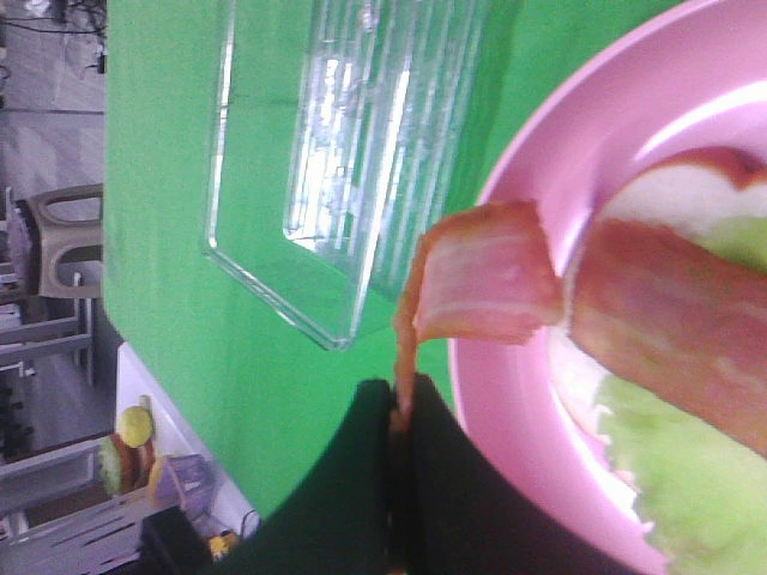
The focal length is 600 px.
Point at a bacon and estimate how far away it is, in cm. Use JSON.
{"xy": [672, 316], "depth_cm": 16.1}
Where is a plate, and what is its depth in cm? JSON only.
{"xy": [680, 84], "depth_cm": 17.1}
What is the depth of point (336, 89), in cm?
30.5
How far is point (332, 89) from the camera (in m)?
0.307
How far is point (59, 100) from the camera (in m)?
2.995
